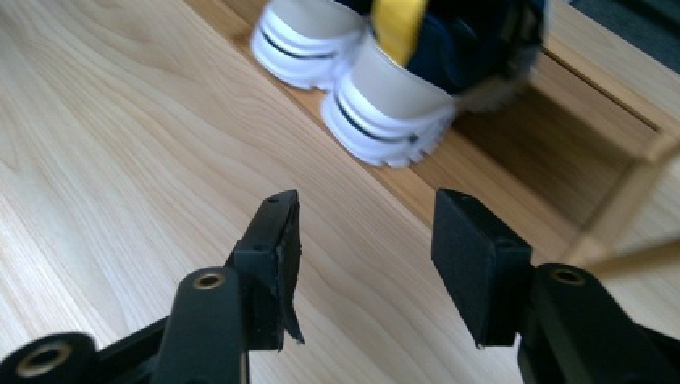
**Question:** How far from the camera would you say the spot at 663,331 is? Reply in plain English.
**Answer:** 9.2 inches.

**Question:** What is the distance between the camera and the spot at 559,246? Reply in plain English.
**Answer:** 9.8 inches, roughly.

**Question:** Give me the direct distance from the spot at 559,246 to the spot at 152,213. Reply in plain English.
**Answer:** My estimate is 11.1 inches.

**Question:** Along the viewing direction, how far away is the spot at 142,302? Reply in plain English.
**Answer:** 8.3 inches or so.

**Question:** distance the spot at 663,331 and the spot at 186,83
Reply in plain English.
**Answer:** roughly 15.2 inches

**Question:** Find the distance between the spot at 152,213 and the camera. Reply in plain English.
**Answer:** Somewhere near 9.2 inches.

